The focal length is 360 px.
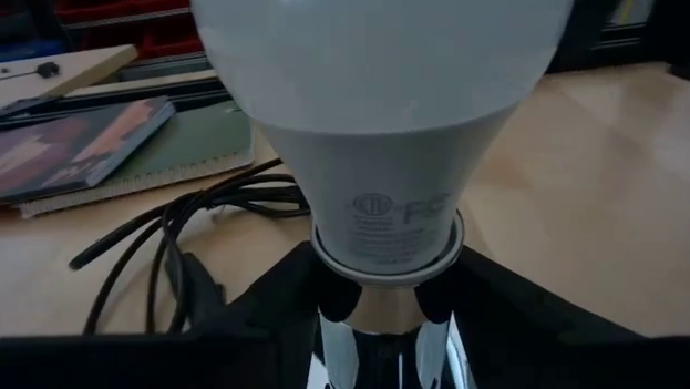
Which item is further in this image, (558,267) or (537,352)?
(558,267)

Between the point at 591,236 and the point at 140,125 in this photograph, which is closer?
the point at 591,236

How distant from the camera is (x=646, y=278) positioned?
6.75 inches

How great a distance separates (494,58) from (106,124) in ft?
1.238

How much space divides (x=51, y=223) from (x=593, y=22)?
342mm

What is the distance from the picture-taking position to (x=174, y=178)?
27.9 cm

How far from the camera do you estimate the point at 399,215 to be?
0.068 m

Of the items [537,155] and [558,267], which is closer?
[558,267]

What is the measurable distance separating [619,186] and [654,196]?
18mm

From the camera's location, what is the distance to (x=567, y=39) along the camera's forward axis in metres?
0.077

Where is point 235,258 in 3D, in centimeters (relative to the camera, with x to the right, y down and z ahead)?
(-6.7, 4.0, 22.2)

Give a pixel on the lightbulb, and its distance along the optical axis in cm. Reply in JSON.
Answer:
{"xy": [380, 115], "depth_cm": 5.3}

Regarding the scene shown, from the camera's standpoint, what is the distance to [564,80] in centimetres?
36.2

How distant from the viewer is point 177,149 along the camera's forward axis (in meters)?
0.304

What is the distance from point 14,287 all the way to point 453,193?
277mm

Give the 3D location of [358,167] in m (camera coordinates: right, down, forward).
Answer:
(0.002, -0.004, 0.060)

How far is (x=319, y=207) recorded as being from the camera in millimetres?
75

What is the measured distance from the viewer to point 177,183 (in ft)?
0.948
